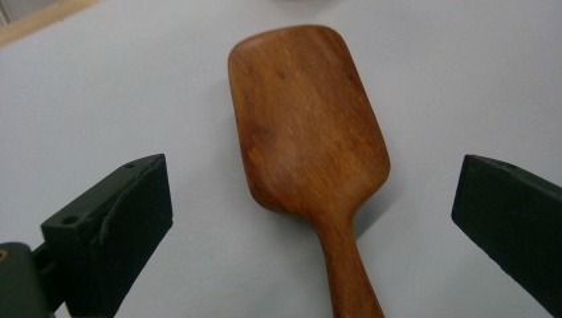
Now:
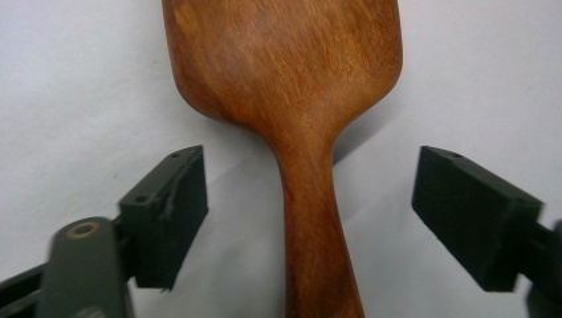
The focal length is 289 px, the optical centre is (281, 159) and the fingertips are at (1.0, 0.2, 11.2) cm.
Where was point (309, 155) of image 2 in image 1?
[337, 228]
